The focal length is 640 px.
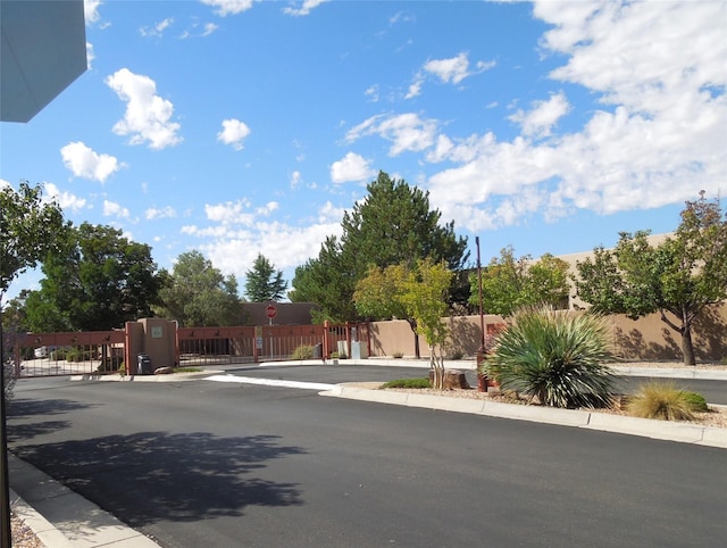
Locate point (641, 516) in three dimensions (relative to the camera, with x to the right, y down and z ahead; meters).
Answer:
(2.60, 2.27, 6.02)

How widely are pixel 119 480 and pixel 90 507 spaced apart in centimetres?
116

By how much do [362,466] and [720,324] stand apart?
1881 cm

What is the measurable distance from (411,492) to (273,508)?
150 cm

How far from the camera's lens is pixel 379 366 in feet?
88.4

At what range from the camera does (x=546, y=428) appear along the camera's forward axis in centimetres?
1083

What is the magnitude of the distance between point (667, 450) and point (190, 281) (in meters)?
40.8

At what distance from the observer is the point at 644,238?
2127 cm

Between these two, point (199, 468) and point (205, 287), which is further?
point (205, 287)

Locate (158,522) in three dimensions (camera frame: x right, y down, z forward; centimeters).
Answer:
(-200, 242, 625)

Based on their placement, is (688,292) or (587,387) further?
(688,292)

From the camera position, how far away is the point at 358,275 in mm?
34594

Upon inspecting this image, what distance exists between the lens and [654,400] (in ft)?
35.0

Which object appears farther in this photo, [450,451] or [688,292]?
[688,292]

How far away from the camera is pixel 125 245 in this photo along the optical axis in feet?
116

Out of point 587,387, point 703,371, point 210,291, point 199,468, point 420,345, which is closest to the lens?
point 199,468

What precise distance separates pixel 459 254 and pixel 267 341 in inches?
467

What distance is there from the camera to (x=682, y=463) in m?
8.11

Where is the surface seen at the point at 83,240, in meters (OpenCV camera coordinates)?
(-15.02, -1.80, 34.44)

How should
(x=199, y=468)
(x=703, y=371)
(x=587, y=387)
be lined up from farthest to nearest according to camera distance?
1. (x=703, y=371)
2. (x=587, y=387)
3. (x=199, y=468)

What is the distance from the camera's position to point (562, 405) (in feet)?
39.3

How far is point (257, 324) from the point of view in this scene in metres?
50.0

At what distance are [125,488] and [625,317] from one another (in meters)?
21.7
